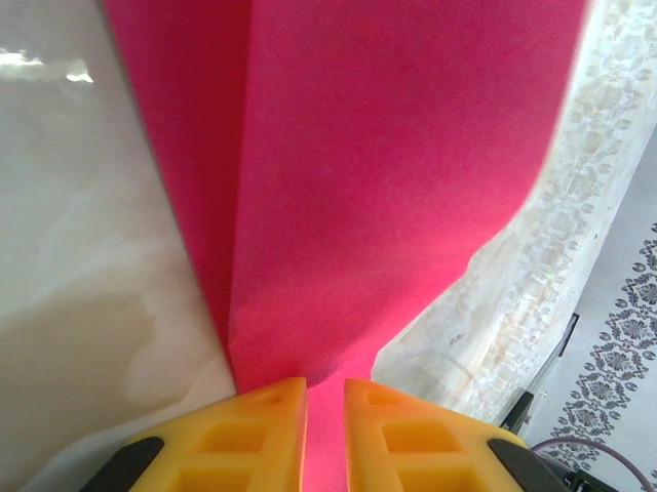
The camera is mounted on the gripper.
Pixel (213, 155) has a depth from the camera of 57 millimetres.
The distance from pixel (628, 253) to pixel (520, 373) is 308 millimetres.
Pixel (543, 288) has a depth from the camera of 297 millimetres.
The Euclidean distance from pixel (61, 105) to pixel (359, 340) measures 83 millimetres.
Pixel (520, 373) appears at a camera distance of 380 millimetres.
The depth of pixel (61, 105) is 42 millimetres.
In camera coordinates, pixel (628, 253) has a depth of 548 millimetres.
